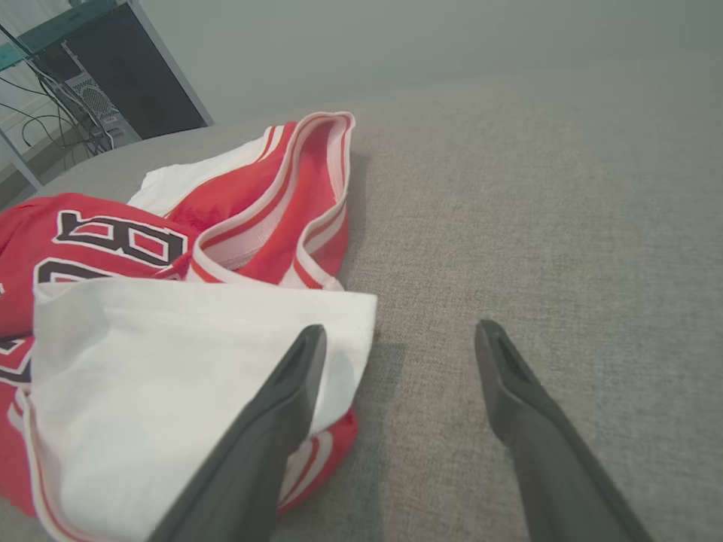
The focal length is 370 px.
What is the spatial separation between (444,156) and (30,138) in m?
1.61

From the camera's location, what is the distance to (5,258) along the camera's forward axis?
19.2cm

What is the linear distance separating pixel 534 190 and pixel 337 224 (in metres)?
0.09

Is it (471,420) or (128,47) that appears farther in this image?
(128,47)

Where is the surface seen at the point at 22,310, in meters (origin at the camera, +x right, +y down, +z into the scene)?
(-0.146, 0.017, 0.168)

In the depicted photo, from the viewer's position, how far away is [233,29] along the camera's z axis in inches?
21.78

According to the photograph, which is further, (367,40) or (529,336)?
(367,40)

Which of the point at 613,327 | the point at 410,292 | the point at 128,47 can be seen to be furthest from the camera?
the point at 128,47

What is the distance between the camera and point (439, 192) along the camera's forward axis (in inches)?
7.27

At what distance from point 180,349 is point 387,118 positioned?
0.21 metres

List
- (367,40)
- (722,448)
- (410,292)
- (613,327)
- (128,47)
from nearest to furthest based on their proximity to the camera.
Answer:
(722,448) < (613,327) < (410,292) < (367,40) < (128,47)

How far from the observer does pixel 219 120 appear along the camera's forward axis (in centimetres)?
68.4

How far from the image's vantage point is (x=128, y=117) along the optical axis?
98.9 centimetres

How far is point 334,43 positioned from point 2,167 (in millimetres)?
1405

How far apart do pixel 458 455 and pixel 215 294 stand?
0.307ft

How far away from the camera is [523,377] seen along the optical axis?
81 millimetres

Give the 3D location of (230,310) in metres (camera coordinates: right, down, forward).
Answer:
(-0.044, 0.013, 0.128)

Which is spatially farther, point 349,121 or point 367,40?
point 367,40

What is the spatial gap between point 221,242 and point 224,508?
0.393 feet

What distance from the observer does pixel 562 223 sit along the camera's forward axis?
14.5cm

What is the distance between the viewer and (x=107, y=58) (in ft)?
3.08

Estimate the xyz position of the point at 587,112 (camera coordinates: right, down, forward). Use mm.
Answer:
(127, -89, 196)

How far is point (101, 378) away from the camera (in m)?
0.13
